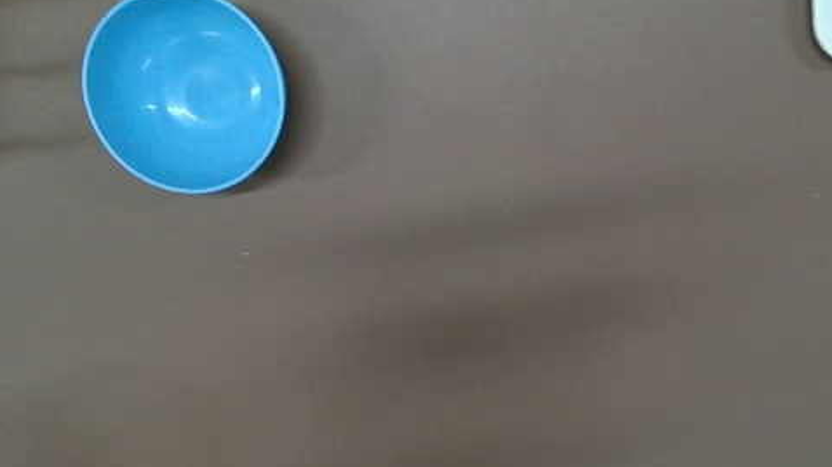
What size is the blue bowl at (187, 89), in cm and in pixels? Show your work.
Physical span ~ 13.6 cm
Edge pixels: (107, 13), (260, 167)
Span in the image = sqrt((260 - 107)**2 + (167 - 13)**2) = 217 px
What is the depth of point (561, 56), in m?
0.486
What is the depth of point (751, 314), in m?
0.533
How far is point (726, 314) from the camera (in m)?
0.533
